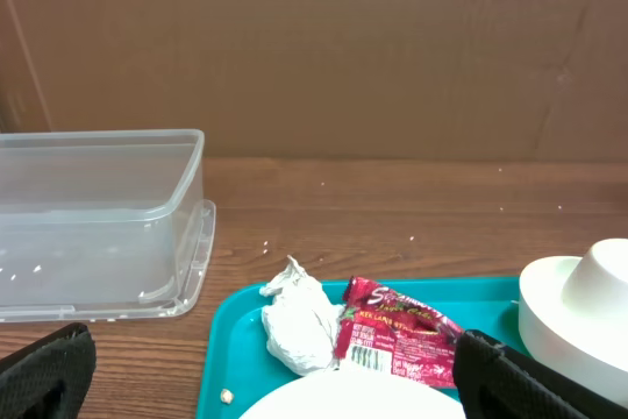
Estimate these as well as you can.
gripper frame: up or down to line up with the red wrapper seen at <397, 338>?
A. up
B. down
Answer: B
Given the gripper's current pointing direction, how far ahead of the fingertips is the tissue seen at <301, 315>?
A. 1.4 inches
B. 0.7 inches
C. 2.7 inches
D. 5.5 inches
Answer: D
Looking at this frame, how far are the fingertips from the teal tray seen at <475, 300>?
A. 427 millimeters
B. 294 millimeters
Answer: B
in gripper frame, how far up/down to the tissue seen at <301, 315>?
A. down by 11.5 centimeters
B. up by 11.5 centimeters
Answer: A
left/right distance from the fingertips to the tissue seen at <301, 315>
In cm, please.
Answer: Right by 1.9 centimeters.
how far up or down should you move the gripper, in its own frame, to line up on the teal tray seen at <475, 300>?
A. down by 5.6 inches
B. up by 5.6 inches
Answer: A
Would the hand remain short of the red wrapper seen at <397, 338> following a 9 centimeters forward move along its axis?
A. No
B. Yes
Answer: B
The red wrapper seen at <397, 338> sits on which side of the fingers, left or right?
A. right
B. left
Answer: A
